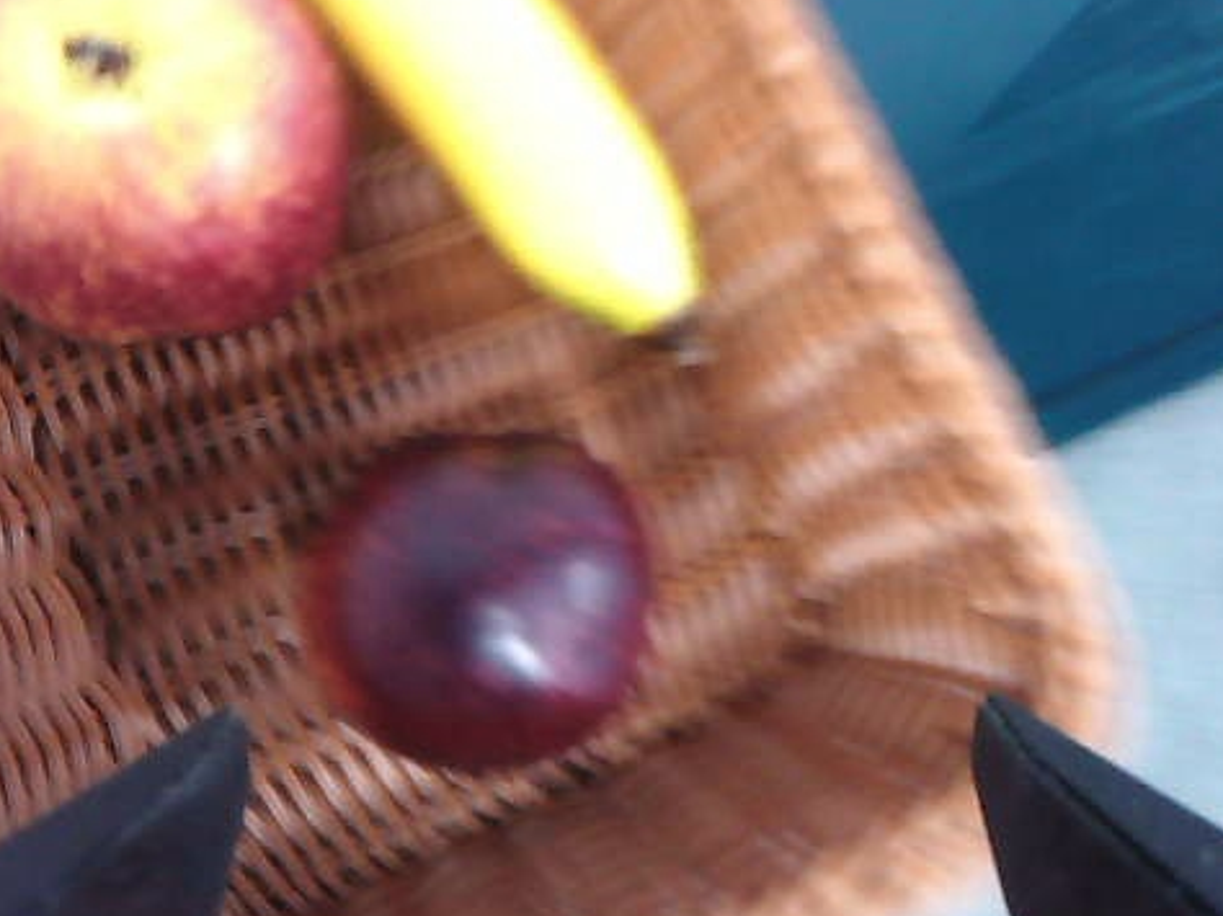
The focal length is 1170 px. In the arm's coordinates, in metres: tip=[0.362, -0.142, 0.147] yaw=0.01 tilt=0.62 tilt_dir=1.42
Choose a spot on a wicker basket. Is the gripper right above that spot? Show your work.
Wicker basket: at (855, 483)
Where the gripper would land: (579, 745)
Offset right in the image ≈ 0.057 m
Offset up in the image ≈ 0.050 m
Image right, in the arm's axes = (cos(yaw), sin(yaw)) = (cos(0.01), sin(0.01)) = (1.000, 0.010)
Image up, in the arm's axes = (-sin(yaw), cos(yaw)) = (-0.010, 1.000)
Move = offset right × image right + offset up × image up = 0.057 × (1.000, 0.010) + 0.050 × (-0.010, 1.000) = (0.057, 0.051) m
Target = tip + move = (0.362, -0.142) + (0.057, 0.051) = (0.419, -0.091) m
Length of the move = √(0.057² + 0.051²) = 0.076 m
Lined up (within 0.02 m)? 0.076 ≥ 0.02, so no
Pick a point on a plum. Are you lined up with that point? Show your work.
Plum: at (481, 594)
Where the gripper would land: (579, 745)
Offset right in the image ≈ -0.016 m
Offset up in the image ≈ 0.022 m
Image right, in the arm's axes = (cos(yaw), sin(yaw)) = (cos(0.01), sin(0.01)) = (1.000, 0.010)
Image up, in the arm's axes = (-sin(yaw), cos(yaw)) = (-0.010, 1.000)
Move = offset right × image right + offset up × image up = -0.016 × (1.000, 0.010) + 0.022 × (-0.010, 1.000) = (-0.016, 0.022) m
Target = tip + move = (0.362, -0.142) + (-0.016, 0.022) = (0.346, -0.120) m
Length of the move = √((-0.016)² + 0.022²) = 0.027 m
Lined up (within 0.02 m)? 0.027 ≥ 0.02, so no
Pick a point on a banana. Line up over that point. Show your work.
Banana: at (455, 68)
Where the gripper would land: (579, 745)
Offset right in the image ≈ -0.023 m
Offset up in the image ≈ 0.121 m
Image right, in the arm's axes = (cos(yaw), sin(yaw)) = (cos(0.01), sin(0.01)) = (1.000, 0.010)
Image up, in the arm's axes = (-sin(yaw), cos(yaw)) = (-0.010, 1.000)
Move = offset right × image right + offset up × image up = -0.023 × (1.000, 0.010) + 0.121 × (-0.010, 1.000) = (-0.024, 0.121) m
Target = tip + move = (0.362, -0.142) + (-0.024, 0.121) = (0.338, -0.021) m
Length of the move = √((-0.024)² + 0.121²) = 0.123 m
Lined up to begin with (within 0.02 m)? 0.123 ≥ 0.02, so no
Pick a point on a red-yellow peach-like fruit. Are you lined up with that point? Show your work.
Red-yellow peach-like fruit: at (127, 122)
Where the gripper would land: (579, 745)
Offset right in the image ≈ -0.070 m
Offset up in the image ≈ 0.091 m
Image right, in the arm's axes = (cos(yaw), sin(yaw)) = (cos(0.01), sin(0.01)) = (1.000, 0.010)
Image up, in the arm's axes = (-sin(yaw), cos(yaw)) = (-0.010, 1.000)
Move = offset right × image right + offset up × image up = -0.070 × (1.000, 0.010) + 0.091 × (-0.010, 1.000) = (-0.071, 0.090) m
Target = tip + move = (0.362, -0.142) + (-0.071, 0.090) = (0.291, -0.052) m
Length of the move = √((-0.071)² + 0.090²) = 0.115 m
Lined up (within 0.02 m)? 0.115 ≥ 0.02, so no
